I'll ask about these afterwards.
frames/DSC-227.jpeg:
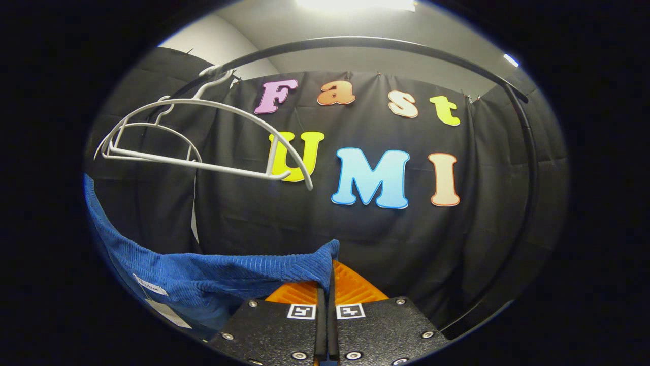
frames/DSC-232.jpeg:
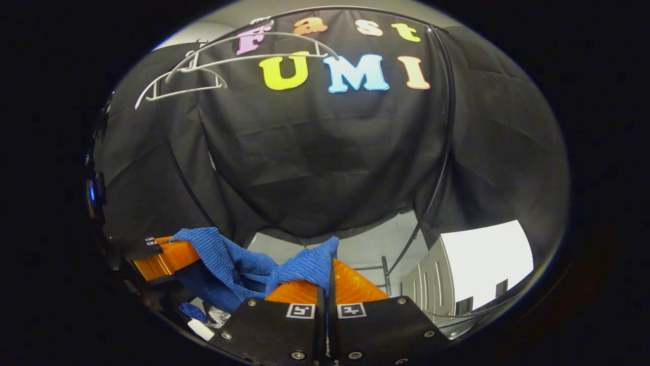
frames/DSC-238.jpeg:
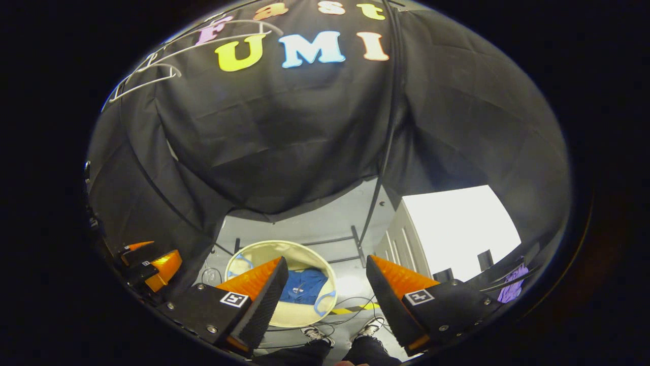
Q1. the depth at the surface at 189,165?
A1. around 89.9 centimeters

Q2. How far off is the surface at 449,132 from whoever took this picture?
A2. around 64.8 centimeters

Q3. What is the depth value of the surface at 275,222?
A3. around 138.0 centimeters

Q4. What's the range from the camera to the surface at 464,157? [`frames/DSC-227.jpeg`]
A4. around 65.2 centimeters

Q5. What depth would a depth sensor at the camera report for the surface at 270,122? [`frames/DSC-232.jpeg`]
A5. around 89.8 centimeters

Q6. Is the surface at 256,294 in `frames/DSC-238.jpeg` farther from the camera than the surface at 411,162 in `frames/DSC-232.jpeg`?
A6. no

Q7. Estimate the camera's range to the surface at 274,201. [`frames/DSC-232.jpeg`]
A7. around 124.6 centimeters

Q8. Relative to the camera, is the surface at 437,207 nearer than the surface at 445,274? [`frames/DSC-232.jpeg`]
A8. no

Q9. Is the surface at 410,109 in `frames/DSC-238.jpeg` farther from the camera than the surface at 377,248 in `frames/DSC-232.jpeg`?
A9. no

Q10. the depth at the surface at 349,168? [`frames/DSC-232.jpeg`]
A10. around 106.4 centimeters

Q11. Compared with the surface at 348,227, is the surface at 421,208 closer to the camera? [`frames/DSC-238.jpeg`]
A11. yes

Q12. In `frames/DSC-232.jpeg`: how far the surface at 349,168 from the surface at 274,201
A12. around 64.7 centimeters

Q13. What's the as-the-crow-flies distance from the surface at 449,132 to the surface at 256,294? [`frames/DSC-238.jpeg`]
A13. around 99.9 centimeters

